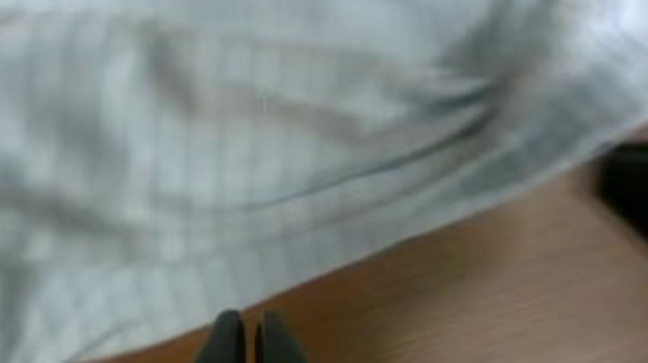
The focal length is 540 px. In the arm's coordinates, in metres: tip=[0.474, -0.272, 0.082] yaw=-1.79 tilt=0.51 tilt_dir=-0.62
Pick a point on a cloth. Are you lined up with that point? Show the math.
Cloth: pixel (143, 137)
Going straight down, the gripper lands at: (197, 249)
Offset right in the picture: about -0.019 m
Offset up in the picture: about 0.038 m
Picture right, in the arm's axes = (cos(yaw), sin(yaw)) = (cos(-1.79), sin(-1.79)) = (-0.217, -0.976)
Picture up, in the arm's axes = (-sin(yaw), cos(yaw)) = (0.976, -0.217)
Move = offset right * picture right + offset up * picture up = -0.019 * (-0.217, -0.976) + 0.038 * (0.976, -0.217) = (0.041, 0.010) m
Goal = tip + move = (0.474, -0.272) + (0.041, 0.010) = (0.515, -0.262) m
Length of the move = sqrt(0.041^2 + 0.010^2) = 0.042 m
Lined up (within 0.02 m)? 0.042 >= 0.02, so no
